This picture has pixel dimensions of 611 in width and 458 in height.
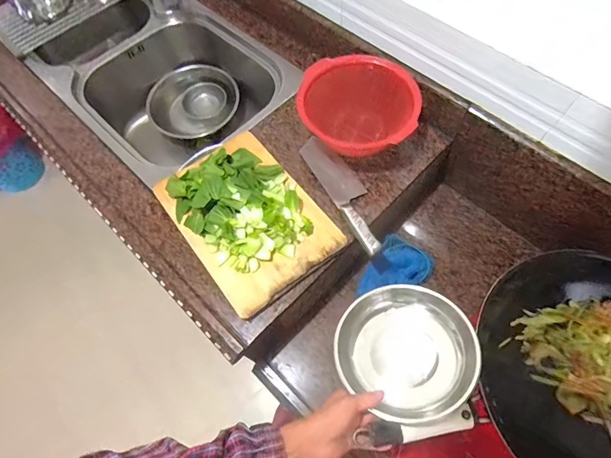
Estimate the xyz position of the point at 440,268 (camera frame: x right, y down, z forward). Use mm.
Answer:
(274, 80, 749)

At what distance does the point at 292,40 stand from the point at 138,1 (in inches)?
18.31

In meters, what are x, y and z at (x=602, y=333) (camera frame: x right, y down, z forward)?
(0.453, 0.159, 0.554)

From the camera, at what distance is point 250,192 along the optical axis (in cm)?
63.6

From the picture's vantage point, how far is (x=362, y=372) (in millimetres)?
520

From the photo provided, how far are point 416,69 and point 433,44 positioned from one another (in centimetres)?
5.7

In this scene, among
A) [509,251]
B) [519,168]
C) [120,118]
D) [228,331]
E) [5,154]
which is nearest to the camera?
[228,331]

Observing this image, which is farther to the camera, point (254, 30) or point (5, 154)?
point (5, 154)

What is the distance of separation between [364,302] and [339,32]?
21.34 inches

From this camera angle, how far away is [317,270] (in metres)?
0.63

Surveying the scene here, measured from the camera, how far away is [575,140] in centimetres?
56.5

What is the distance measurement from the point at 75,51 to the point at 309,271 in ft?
2.81

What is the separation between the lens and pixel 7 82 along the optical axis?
79.4 cm

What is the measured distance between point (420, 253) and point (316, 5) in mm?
530

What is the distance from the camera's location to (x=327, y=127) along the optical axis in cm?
71.2

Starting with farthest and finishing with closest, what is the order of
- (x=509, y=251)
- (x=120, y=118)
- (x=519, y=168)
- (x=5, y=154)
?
1. (x=5, y=154)
2. (x=120, y=118)
3. (x=509, y=251)
4. (x=519, y=168)

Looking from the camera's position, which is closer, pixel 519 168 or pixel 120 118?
pixel 519 168

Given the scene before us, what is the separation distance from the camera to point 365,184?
0.70 meters

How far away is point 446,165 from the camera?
30.68 inches

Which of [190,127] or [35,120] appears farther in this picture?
[190,127]

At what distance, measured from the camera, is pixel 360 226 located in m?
0.64

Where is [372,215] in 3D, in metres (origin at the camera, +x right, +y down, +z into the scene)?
(0.122, -0.025, 0.670)

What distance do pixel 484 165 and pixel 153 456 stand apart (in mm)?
698
